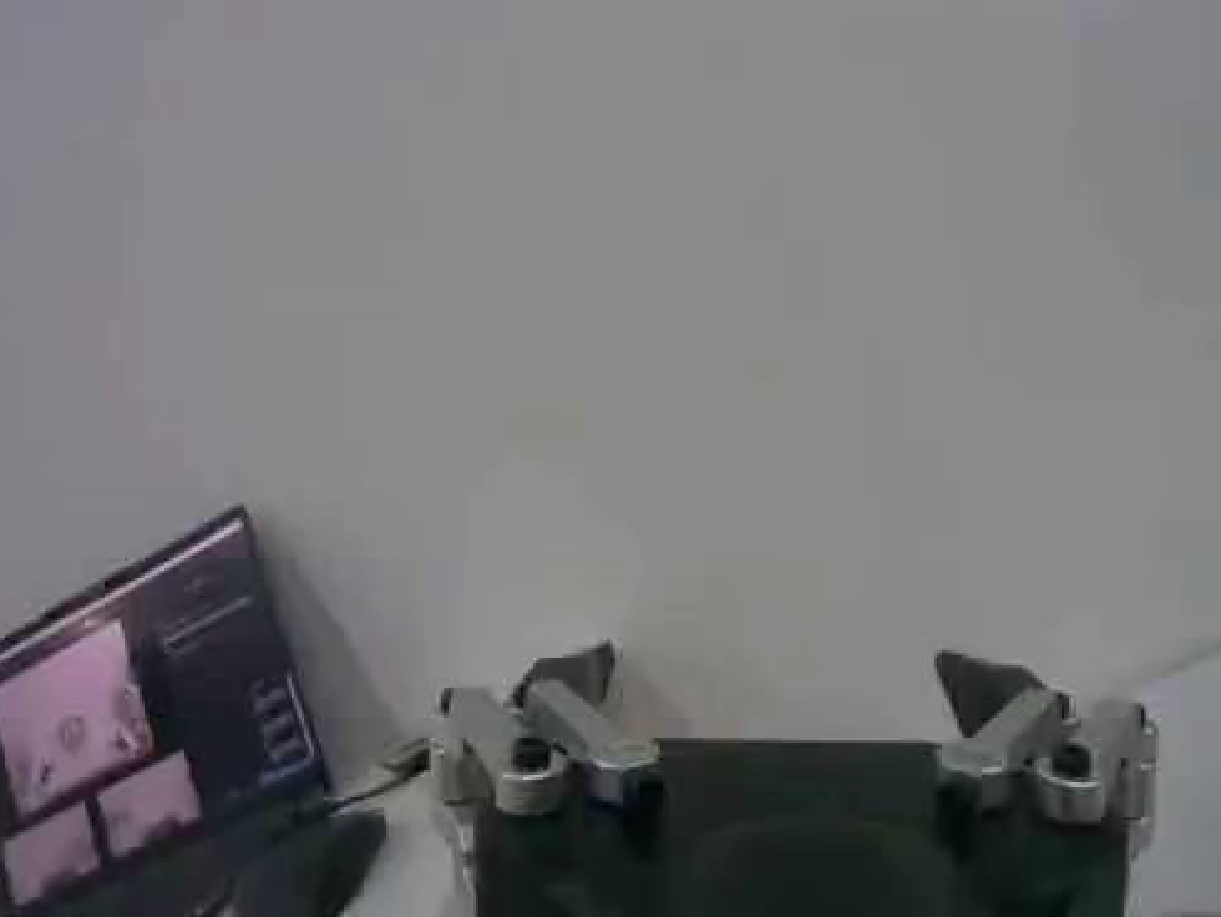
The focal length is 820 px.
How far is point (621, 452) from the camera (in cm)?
65.8
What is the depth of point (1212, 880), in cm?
44.2
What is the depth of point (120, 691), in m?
0.731
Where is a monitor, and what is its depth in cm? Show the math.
Position in the image: (130, 721)
Opposite edges: (71, 600), (179, 846)
Span in pixels = √((179 - 71)² + (846 - 600)²) = 269 px
Actual span ≈ 25.0 cm
Distance = focal length · actual span / span in pixels = 820 · 25.0 / 269 = 76.2 cm
